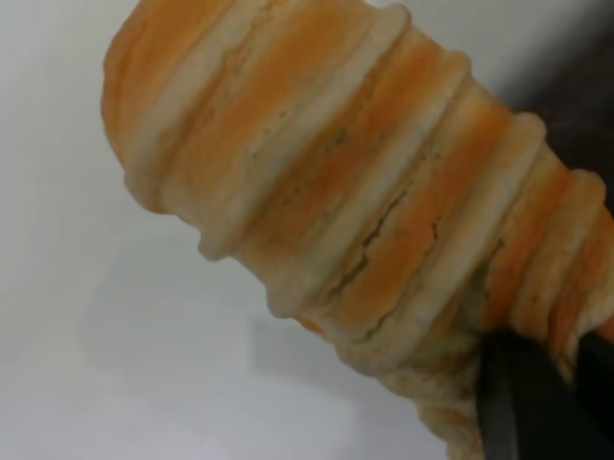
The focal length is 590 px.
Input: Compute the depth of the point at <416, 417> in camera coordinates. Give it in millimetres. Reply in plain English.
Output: The distance between the camera and the point at <416, 417> comes out to 275 millimeters.
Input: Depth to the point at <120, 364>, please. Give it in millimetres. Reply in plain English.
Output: The point at <120, 364> has a depth from the camera of 291 millimeters.
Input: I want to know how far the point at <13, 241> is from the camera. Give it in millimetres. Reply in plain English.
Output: The distance between the camera and the point at <13, 241> comes out to 296 millimeters.
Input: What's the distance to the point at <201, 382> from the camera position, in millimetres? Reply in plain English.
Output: The depth of the point at <201, 382> is 286 millimeters.
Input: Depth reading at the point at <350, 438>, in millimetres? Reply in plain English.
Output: The camera sees the point at <350, 438> at a depth of 279 millimeters.
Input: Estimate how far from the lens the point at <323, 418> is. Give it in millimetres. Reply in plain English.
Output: Along the camera's viewing axis, the point at <323, 418> is 280 millimeters out.
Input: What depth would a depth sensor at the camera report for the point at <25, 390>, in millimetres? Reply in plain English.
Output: In this image, the depth of the point at <25, 390> is roughly 297 millimeters.
